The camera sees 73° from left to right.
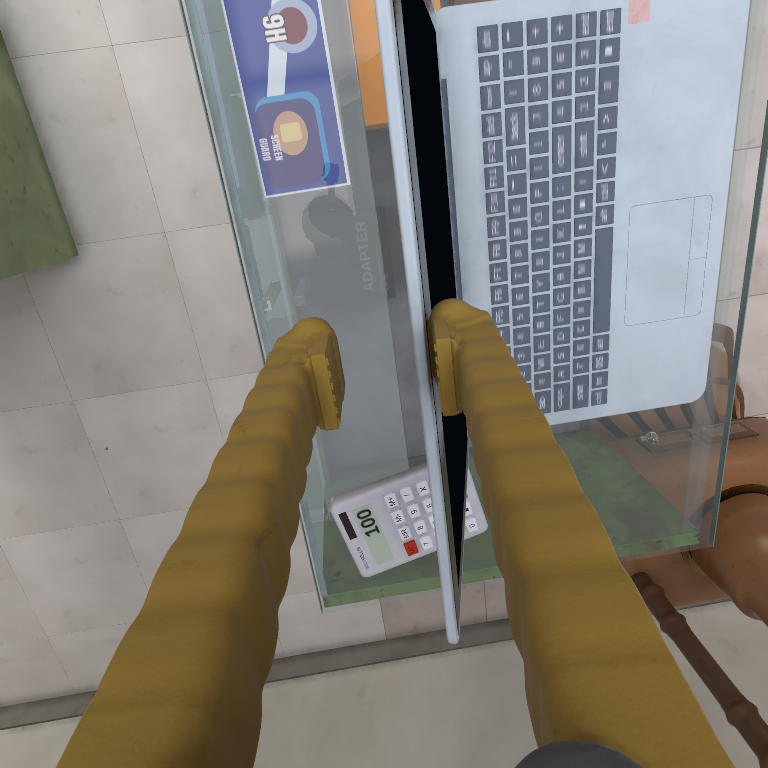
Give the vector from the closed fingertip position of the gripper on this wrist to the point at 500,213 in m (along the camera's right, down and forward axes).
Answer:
(0.095, -0.128, 0.195)

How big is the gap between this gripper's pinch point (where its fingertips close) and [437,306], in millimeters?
32

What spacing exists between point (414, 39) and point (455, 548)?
0.839 feet

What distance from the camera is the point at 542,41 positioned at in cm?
38.5

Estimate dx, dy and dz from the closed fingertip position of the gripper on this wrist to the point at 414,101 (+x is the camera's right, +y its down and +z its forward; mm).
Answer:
(12, -106, -15)

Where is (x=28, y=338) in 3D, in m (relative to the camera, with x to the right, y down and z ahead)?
(-0.974, -0.125, 1.428)

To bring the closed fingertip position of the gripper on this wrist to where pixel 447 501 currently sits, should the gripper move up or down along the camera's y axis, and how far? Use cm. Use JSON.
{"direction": "down", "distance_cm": 7.3}

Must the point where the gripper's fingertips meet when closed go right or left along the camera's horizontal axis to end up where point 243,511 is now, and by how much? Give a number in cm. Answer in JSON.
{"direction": "left", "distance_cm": 3.1}

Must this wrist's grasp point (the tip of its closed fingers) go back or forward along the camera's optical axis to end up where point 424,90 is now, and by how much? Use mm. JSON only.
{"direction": "forward", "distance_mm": 26}

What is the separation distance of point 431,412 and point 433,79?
8.33 inches

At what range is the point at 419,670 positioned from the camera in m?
1.834

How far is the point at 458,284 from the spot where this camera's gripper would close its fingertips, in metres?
0.227

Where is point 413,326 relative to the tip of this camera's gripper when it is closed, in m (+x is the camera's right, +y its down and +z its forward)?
(0.011, -0.011, -0.017)

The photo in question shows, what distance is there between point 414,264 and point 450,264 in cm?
17.2

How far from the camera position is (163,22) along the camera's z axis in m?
1.194

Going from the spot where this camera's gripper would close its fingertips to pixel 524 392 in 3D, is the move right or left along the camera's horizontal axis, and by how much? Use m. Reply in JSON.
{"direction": "right", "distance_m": 0.039}

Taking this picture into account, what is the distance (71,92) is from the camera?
1.227 metres

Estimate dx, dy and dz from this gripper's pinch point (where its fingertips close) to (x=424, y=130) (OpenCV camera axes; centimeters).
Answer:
(1.9, -10.9, 1.7)

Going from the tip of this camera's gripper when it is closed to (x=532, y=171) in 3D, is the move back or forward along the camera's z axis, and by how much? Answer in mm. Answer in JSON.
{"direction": "forward", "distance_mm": 184}

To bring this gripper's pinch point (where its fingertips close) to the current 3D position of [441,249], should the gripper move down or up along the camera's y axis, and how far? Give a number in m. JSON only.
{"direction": "up", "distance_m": 0.067}
